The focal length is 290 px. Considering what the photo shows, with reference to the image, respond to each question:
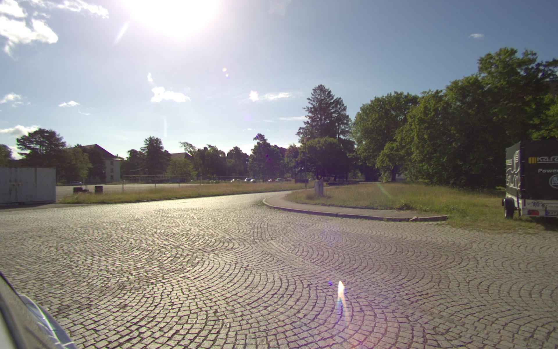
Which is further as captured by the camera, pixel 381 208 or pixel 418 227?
pixel 381 208

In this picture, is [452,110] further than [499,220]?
Yes

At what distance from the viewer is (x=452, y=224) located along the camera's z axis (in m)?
8.57

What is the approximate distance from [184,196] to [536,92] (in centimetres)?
3300

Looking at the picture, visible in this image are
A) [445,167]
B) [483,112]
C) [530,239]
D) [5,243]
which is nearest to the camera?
[530,239]

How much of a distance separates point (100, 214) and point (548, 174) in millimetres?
16916

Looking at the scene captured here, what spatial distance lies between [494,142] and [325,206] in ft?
56.4

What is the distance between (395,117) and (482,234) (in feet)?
176

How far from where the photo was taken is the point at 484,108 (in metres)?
24.8

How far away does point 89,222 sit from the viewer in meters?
10.6

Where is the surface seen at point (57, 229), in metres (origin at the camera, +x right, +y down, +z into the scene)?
(-6.83, 1.72, 9.10)

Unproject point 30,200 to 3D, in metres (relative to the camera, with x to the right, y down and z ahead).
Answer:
(-17.15, 1.83, 20.32)

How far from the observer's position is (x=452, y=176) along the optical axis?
2557 centimetres

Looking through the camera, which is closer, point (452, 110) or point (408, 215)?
point (408, 215)

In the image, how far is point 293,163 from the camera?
234 ft

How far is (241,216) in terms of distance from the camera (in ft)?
39.7

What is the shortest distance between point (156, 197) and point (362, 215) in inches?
775

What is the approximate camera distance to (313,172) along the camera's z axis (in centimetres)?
6857

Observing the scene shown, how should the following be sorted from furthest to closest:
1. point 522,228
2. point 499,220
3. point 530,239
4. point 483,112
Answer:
1. point 483,112
2. point 499,220
3. point 522,228
4. point 530,239

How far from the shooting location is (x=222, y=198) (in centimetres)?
2731

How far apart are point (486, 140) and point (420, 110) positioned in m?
6.42

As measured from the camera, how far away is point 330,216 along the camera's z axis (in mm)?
11793

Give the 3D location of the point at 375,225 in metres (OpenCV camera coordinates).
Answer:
(3.11, 1.57, 8.99)
